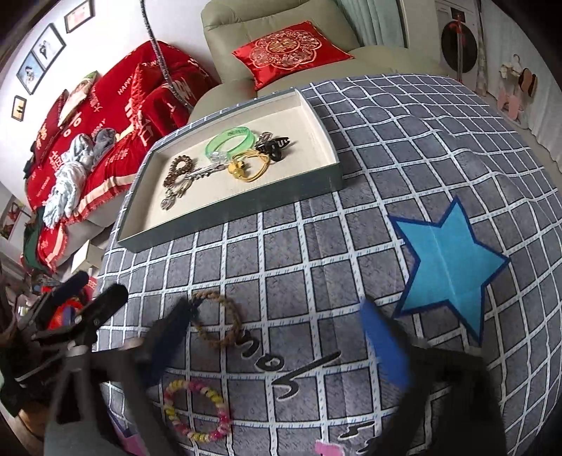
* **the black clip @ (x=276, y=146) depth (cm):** 23.7
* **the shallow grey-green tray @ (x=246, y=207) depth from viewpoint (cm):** 20.9
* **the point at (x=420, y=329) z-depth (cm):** 12.1
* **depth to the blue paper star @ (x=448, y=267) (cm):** 13.2
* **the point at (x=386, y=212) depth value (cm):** 17.4
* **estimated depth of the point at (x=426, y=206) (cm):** 16.2
